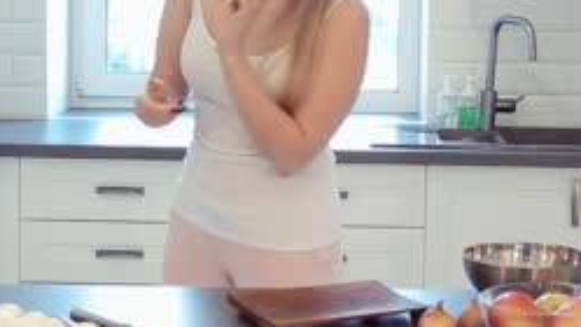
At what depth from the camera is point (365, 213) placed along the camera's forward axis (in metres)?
4.28

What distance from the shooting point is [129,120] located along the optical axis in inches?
189

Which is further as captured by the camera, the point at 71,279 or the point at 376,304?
the point at 71,279

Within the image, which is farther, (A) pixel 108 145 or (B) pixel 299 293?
(A) pixel 108 145

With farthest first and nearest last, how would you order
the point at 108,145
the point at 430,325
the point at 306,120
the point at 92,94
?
the point at 92,94 > the point at 108,145 > the point at 306,120 > the point at 430,325

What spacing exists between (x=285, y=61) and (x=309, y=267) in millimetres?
405

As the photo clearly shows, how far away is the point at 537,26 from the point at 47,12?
1564 millimetres

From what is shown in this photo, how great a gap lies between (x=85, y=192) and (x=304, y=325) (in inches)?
85.6

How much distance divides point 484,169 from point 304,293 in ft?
6.37

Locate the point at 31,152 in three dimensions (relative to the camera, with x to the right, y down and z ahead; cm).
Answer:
(-74, -3, 425)

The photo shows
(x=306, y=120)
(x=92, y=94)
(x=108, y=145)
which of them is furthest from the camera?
(x=92, y=94)

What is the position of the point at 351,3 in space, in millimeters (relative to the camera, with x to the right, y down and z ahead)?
(114, -299, 2779)

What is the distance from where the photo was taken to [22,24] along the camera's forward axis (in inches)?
186

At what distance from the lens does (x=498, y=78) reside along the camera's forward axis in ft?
15.7

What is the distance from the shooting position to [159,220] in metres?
4.30

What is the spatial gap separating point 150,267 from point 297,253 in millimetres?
1504

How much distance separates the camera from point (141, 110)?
2.84 m

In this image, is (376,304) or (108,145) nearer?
(376,304)

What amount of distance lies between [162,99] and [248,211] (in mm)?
273

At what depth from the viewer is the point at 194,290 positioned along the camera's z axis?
8.18 ft

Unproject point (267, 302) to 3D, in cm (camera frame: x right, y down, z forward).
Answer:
(-4, 21, 231)

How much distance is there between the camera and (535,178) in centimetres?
424

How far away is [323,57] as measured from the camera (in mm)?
2760
